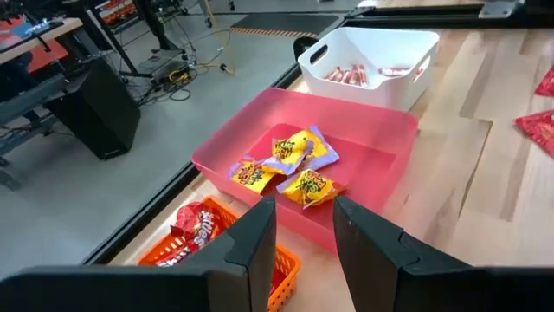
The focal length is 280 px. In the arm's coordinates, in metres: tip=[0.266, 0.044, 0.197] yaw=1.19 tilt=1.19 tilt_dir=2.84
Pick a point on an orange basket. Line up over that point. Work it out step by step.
Orange basket: at (287, 263)
Spot straight below the gripper: below the picture
Gap right in the picture ≈ -0.039 m
Gap up in the picture ≈ 0.065 m
Picture right, in the arm's axes = (cos(yaw), sin(yaw)) = (cos(1.19), sin(1.19)) = (0.372, 0.928)
Picture up, in the arm's axes = (-sin(yaw), cos(yaw)) = (-0.928, 0.372)
Move = gap right × picture right + gap up × picture up = -0.039 × (0.372, 0.928) + 0.065 × (-0.928, 0.372) = (-0.075, -0.012) m
Target = tip + move = (0.266, 0.044) + (-0.075, -0.012) = (0.191, 0.032) m
Distance to move = √((-0.075)² + (-0.012)²) = 0.076 m
Lined up to begin with (within 0.02 m)? 0.076 ≥ 0.02, so no
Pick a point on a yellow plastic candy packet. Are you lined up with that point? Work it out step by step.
Yellow plastic candy packet: at (306, 187)
Spot straight below the gripper: below the picture
Gap right in the picture ≈ -0.014 m
Gap up in the picture ≈ 0.161 m
Picture right, in the arm's axes = (cos(yaw), sin(yaw)) = (cos(1.19), sin(1.19)) = (0.372, 0.928)
Picture up, in the arm's axes = (-sin(yaw), cos(yaw)) = (-0.928, 0.372)
Move = gap right × picture right + gap up × picture up = -0.014 × (0.372, 0.928) + 0.161 × (-0.928, 0.372) = (-0.155, 0.047) m
Target = tip + move = (0.266, 0.044) + (-0.155, 0.047) = (0.111, 0.091) m
Distance to move = √((-0.155)² + 0.047²) = 0.162 m
Lined up (within 0.02 m)? 0.162 ≥ 0.02, so no
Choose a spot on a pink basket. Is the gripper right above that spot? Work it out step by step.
Pink basket: at (370, 133)
Spot straight below the gripper: below the picture
Gap right in the picture ≈ 0.082 m
Gap up in the picture ≈ 0.249 m
Picture right, in the arm's axes = (cos(yaw), sin(yaw)) = (cos(1.19), sin(1.19)) = (0.372, 0.928)
Picture up, in the arm's axes = (-sin(yaw), cos(yaw)) = (-0.928, 0.372)
Move = gap right × picture right + gap up × picture up = 0.082 × (0.372, 0.928) + 0.249 × (-0.928, 0.372) = (-0.201, 0.169) m
Target = tip + move = (0.266, 0.044) + (-0.201, 0.169) = (0.065, 0.213) m
Distance to move = √((-0.201)² + 0.169²) = 0.263 m
Lined up (within 0.02 m)? 0.263 ≥ 0.02, so no
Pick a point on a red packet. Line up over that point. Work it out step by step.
Red packet: at (535, 124)
Spot straight below the gripper: below the picture
Gap right in the picture ≈ 0.283 m
Gap up in the picture ≈ 0.222 m
Picture right, in the arm's axes = (cos(yaw), sin(yaw)) = (cos(1.19), sin(1.19)) = (0.372, 0.928)
Picture up, in the arm's axes = (-sin(yaw), cos(yaw)) = (-0.928, 0.372)
Move = gap right × picture right + gap up × picture up = 0.283 × (0.372, 0.928) + 0.222 × (-0.928, 0.372) = (-0.101, 0.345) m
Target = tip + move = (0.266, 0.044) + (-0.101, 0.345) = (0.165, 0.389) m
Distance to move = √((-0.101)² + 0.345²) = 0.359 m
Lined up to begin with (within 0.02 m)? 0.359 ≥ 0.02, so no
